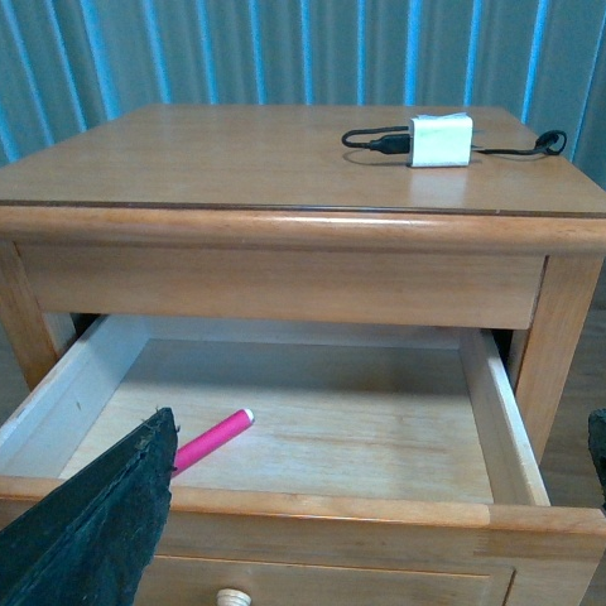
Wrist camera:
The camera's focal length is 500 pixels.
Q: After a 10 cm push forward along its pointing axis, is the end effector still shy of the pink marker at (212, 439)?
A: Yes.
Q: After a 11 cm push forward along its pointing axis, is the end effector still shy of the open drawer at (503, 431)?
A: Yes.
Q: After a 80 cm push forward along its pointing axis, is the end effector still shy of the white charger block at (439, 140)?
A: No.
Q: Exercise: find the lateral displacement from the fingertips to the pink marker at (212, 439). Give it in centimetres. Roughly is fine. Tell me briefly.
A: Maybe 11 cm to the left.
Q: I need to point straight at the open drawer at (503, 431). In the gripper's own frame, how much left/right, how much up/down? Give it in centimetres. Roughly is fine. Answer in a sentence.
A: The sideways and vertical offset from the gripper's axis to the open drawer at (503, 431) is 11 cm to the right and 18 cm down.
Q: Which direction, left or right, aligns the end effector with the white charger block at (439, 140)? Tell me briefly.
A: Right, no doubt.
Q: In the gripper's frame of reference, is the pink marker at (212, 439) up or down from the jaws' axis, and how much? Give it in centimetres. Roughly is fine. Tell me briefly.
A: 23 cm down in the tool frame.
